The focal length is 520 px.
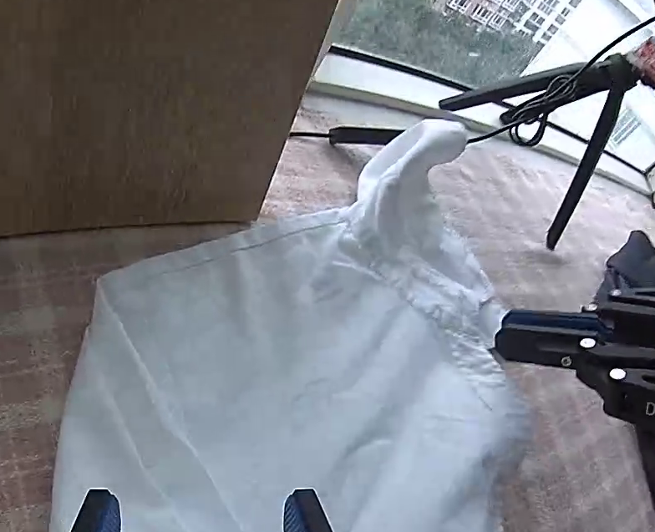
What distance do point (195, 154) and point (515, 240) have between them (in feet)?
0.919

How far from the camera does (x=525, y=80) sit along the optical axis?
40.3cm

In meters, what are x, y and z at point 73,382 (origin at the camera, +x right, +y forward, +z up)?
(-0.091, 0.167, -0.041)

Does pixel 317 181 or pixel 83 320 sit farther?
pixel 317 181

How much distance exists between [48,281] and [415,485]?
0.183 m

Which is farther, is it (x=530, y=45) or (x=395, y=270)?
(x=530, y=45)

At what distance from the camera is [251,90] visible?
212 millimetres

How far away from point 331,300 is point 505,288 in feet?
0.521

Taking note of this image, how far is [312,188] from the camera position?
0.991 ft

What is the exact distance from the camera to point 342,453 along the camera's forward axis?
0.208 m

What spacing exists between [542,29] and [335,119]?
317 mm

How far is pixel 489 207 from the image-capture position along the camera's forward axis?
1.344ft

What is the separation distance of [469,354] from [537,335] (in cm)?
6.2

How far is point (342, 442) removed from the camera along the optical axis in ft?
0.694

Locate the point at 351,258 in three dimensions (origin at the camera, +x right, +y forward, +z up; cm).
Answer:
(1.3, 28.1, 0.4)

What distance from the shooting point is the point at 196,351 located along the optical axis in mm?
200

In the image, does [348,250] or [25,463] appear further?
[348,250]

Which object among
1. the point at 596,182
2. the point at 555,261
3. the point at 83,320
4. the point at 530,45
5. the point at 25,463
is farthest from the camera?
the point at 596,182

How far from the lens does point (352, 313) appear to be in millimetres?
257

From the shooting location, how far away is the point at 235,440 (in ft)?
0.611

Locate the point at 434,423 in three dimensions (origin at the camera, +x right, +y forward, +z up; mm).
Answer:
(55, 246, -76)

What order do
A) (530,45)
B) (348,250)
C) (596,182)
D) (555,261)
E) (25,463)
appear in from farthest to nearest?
(596,182) → (530,45) → (555,261) → (348,250) → (25,463)

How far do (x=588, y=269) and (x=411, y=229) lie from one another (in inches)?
10.47
